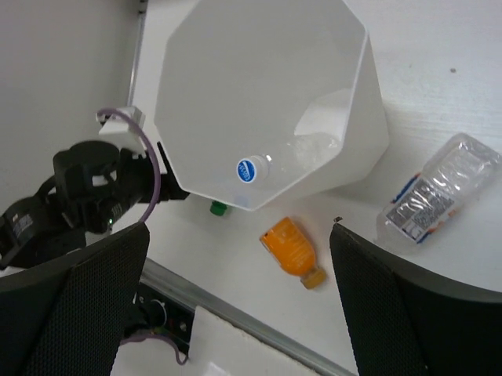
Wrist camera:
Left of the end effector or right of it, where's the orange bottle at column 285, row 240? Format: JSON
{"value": "right"}

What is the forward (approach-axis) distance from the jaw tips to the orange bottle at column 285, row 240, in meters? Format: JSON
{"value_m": 0.168}

